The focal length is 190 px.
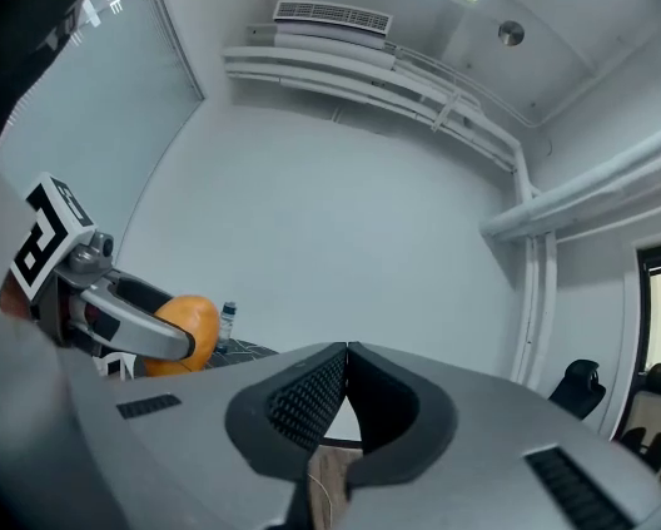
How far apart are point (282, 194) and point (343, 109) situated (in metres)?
1.13

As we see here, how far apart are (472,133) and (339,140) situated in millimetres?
1224

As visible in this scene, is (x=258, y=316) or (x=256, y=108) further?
(x=256, y=108)

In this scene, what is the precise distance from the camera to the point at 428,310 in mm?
1311

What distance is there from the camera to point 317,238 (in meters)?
1.33

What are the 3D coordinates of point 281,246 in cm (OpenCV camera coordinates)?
(-34.8, -12.9, 131.3)

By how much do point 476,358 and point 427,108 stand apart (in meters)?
2.20

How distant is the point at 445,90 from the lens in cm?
98.5

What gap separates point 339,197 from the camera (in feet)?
4.56

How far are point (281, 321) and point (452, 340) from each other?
1313mm

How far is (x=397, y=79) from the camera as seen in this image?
1001 millimetres

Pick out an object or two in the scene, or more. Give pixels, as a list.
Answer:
- food (189, 330)

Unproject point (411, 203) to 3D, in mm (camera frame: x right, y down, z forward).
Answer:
(666, -507, 1422)

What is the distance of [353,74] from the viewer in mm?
1142

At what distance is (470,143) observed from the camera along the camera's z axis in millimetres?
1256

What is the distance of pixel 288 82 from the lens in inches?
47.82

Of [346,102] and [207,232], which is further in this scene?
[346,102]
